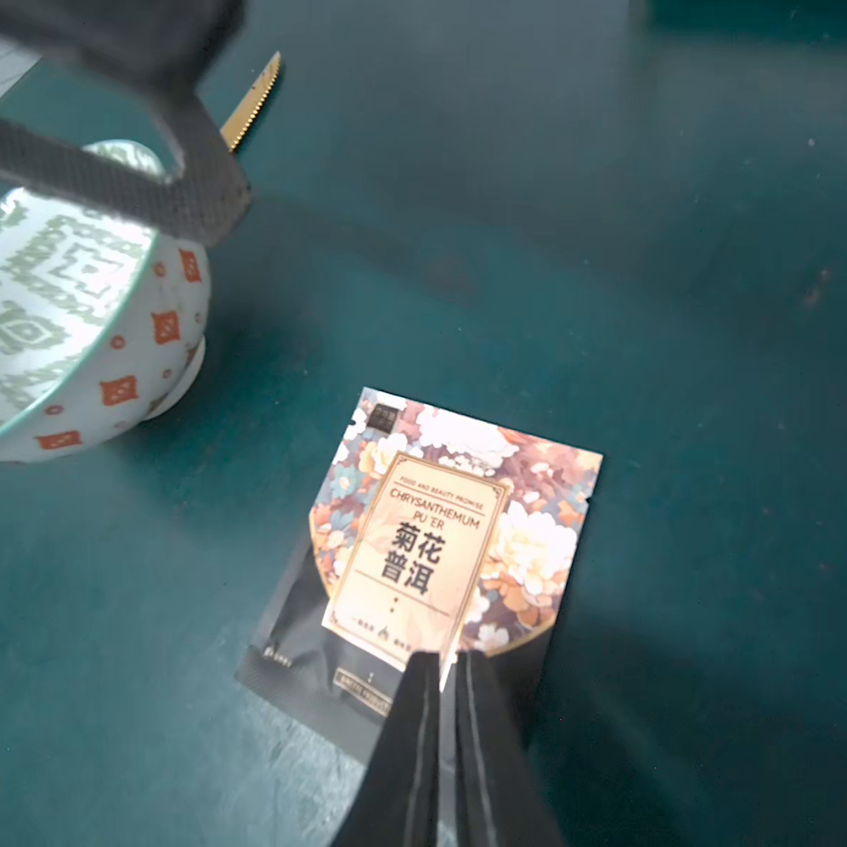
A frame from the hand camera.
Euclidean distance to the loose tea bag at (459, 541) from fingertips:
1.7 inches
